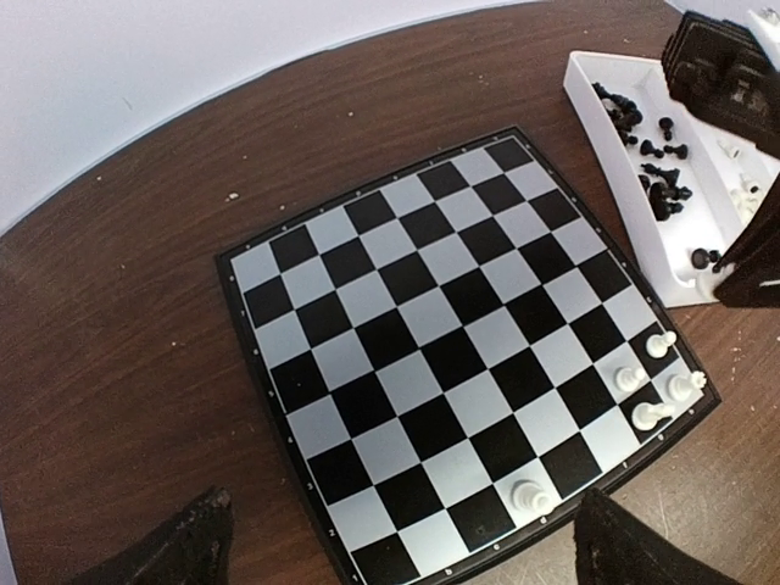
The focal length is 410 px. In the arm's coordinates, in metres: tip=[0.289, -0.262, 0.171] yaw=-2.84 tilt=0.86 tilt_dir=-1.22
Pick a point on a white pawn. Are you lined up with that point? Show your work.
White pawn: at (659, 344)
Where the gripper would land if lowered vertically: (419, 499)
Gap right in the image ≈ 0.162 m
Gap up in the image ≈ 0.087 m
Image right, in the arm's axes = (cos(yaw), sin(yaw)) = (cos(-2.84), sin(-2.84)) = (-0.955, -0.297)
Image up, in the arm's axes = (-sin(yaw), cos(yaw)) = (0.297, -0.955)
Move = gap right × image right + gap up × image up = 0.162 × (-0.955, -0.297) + 0.087 × (0.297, -0.955) = (-0.129, -0.131) m
Goal = tip + move = (0.289, -0.262) + (-0.129, -0.131) = (0.160, -0.393) m
Distance to move = √((-0.129)² + (-0.131)²) = 0.184 m
Lined up (within 0.02 m)? 0.184 ≥ 0.02, so no
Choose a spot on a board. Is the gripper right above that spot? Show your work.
Board: at (440, 323)
Where the gripper would land if lowered vertically: (419, 499)
Gap right in the image ≈ 0.014 m
Gap up in the image ≈ 0.111 m
Image right, in the arm's axes = (cos(yaw), sin(yaw)) = (cos(-2.84), sin(-2.84)) = (-0.955, -0.297)
Image up, in the arm's axes = (-sin(yaw), cos(yaw)) = (0.297, -0.955)
Move = gap right × image right + gap up × image up = 0.014 × (-0.955, -0.297) + 0.111 × (0.297, -0.955) = (0.020, -0.110) m
Goal = tip + move = (0.289, -0.262) + (0.020, -0.110) = (0.309, -0.372) m
Distance to move = √(0.020² + (-0.110)²) = 0.112 m
Lined up (within 0.02 m)? 0.112 ≥ 0.02, so no
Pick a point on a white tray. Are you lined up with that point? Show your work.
White tray: at (708, 224)
Where the gripper would land if lowered vertically: (419, 499)
Gap right in the image ≈ 0.264 m
Gap up in the image ≈ 0.201 m
Image right, in the arm's axes = (cos(yaw), sin(yaw)) = (cos(-2.84), sin(-2.84)) = (-0.955, -0.297)
Image up, in the arm's axes = (-sin(yaw), cos(yaw)) = (0.297, -0.955)
Move = gap right × image right + gap up × image up = 0.264 × (-0.955, -0.297) + 0.201 × (0.297, -0.955) = (-0.192, -0.270) m
Goal = tip + move = (0.289, -0.262) + (-0.192, -0.270) = (0.097, -0.532) m
Distance to move = √((-0.192)² + (-0.270)²) = 0.331 m
Lined up (within 0.02 m)? 0.331 ≥ 0.02, so no
